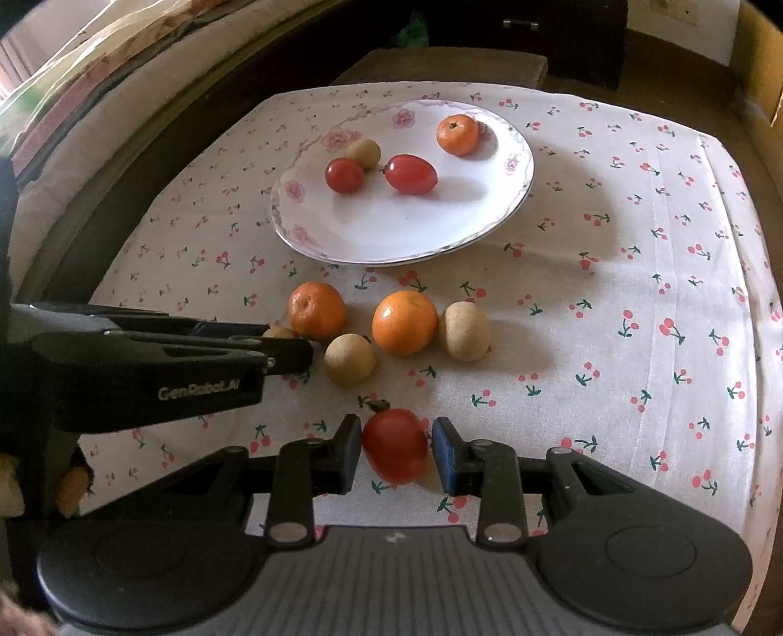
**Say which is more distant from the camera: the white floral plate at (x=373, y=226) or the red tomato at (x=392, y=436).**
The white floral plate

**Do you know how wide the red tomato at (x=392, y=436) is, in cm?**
2.3cm

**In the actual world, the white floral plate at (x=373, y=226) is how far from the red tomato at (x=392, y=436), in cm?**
15.9cm

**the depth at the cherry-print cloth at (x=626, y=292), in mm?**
186mm

